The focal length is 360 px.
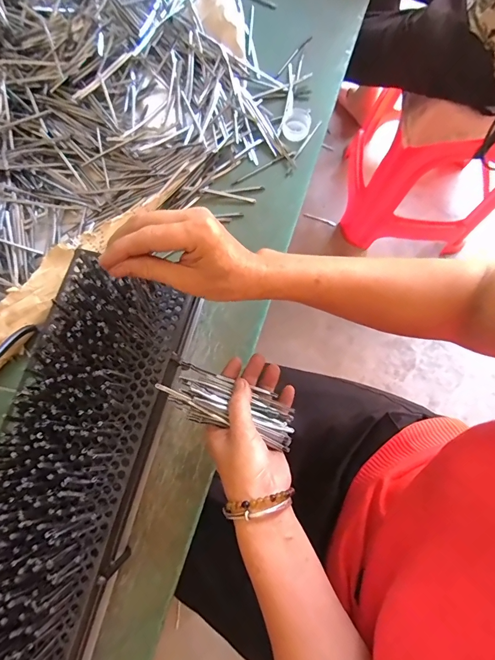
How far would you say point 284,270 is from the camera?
1.013 feet

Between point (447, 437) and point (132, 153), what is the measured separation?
1.859 ft

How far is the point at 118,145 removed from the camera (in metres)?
0.516

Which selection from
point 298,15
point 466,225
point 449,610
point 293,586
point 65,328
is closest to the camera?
point 449,610

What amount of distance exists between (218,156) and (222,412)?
0.377 meters

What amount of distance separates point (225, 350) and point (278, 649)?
11.40 inches

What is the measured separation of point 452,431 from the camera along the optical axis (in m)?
0.447

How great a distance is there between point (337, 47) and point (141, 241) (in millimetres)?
544

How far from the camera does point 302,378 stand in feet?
1.735

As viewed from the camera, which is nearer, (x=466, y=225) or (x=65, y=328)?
(x=65, y=328)

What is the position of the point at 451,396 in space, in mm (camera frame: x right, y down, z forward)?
(594, 193, 1041)

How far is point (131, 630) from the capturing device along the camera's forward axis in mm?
389

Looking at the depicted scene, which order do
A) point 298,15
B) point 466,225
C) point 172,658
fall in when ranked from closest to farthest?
point 298,15 < point 172,658 < point 466,225

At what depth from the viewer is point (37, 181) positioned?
1.658ft

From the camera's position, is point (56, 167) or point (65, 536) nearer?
point (65, 536)

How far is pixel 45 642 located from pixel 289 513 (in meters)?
0.244

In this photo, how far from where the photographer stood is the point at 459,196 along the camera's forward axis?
1.318 meters

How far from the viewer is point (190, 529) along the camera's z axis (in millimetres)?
416

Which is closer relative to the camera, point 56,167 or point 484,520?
point 484,520

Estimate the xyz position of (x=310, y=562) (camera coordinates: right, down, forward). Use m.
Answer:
(0.053, 0.197, 0.303)

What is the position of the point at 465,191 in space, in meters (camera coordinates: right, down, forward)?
(0.785, -0.498, 1.287)

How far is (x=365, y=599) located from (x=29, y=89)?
2.437ft

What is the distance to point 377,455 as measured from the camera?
0.442 m
